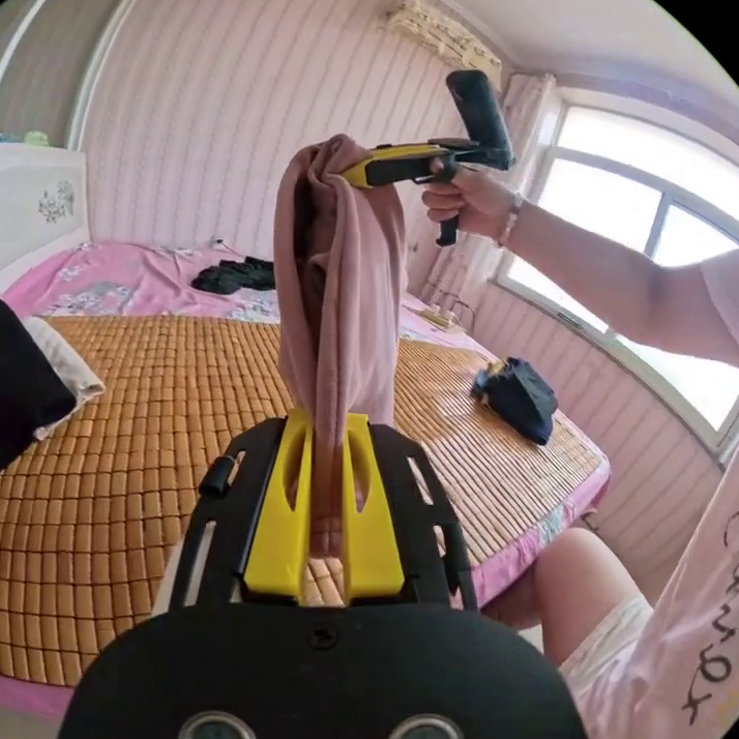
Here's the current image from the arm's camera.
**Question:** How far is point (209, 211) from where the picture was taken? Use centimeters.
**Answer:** 172.8 centimeters

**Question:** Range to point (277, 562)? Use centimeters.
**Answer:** 5.7 centimeters

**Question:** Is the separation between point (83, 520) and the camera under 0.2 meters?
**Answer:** no

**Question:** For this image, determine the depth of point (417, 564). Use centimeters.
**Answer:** 6.1 centimeters

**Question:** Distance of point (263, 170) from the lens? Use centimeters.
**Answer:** 175.6 centimeters

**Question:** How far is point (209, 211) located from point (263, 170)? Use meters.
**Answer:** 0.483 meters

